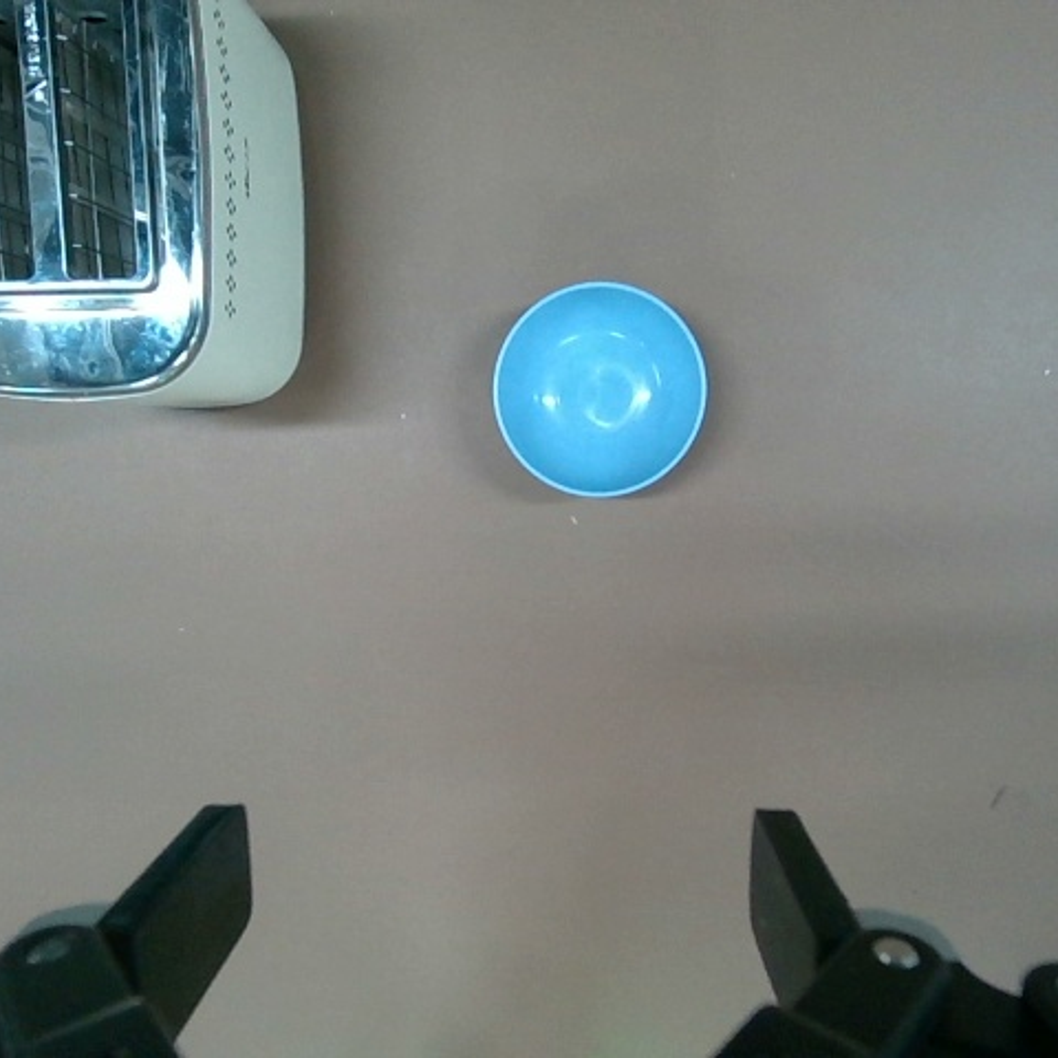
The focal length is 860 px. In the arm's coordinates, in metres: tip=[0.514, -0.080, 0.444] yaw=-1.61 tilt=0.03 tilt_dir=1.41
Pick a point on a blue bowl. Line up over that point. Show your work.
Blue bowl: pixel (602, 380)
Spot straight below the gripper: (558, 572)
Error right in the picture ≈ 0.032 m
Error up in the picture ≈ 0.132 m
Picture right, in the arm's axes = (cos(yaw), sin(yaw)) = (cos(-1.61), sin(-1.61)) = (-0.039, -0.999)
Picture up, in the arm's axes = (-sin(yaw), cos(yaw)) = (0.999, -0.039)
Move = error right × picture right + error up × picture up = 0.032 × (-0.039, -0.999) + 0.132 × (0.999, -0.039) = (0.131, -0.037) m
Target = tip + move = (0.514, -0.080) + (0.131, -0.037) = (0.645, -0.117) m
Length of the move = √(0.131² + (-0.037)²) = 0.136 m
Already lined up (within 0.02 m)? 0.136 ≥ 0.02, so no
